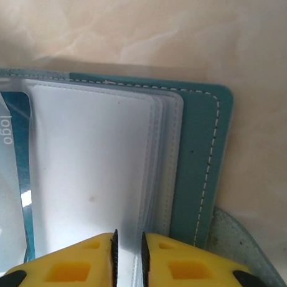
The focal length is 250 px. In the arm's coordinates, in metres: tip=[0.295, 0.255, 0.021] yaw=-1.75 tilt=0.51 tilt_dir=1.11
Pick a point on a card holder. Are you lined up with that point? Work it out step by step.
Card holder: pixel (203, 162)
Spot straight below the gripper: (132, 241)
Offset right in the image ≈ 0.022 m
Offset up in the image ≈ 0.035 m
Image right, in the arm's axes = (cos(yaw), sin(yaw)) = (cos(-1.75), sin(-1.75)) = (-0.178, -0.984)
Image up, in the arm's axes = (-sin(yaw), cos(yaw)) = (0.984, -0.178)
Move = offset right * image right + offset up * image up = 0.022 * (-0.178, -0.984) + 0.035 * (0.984, -0.178) = (0.031, -0.028) m
Target = tip + move = (0.295, 0.255) + (0.031, -0.028) = (0.326, 0.227) m
Distance to move = sqrt(0.031^2 + (-0.028)^2) = 0.042 m
Lined up (within 0.02 m)? 0.042 >= 0.02, so no
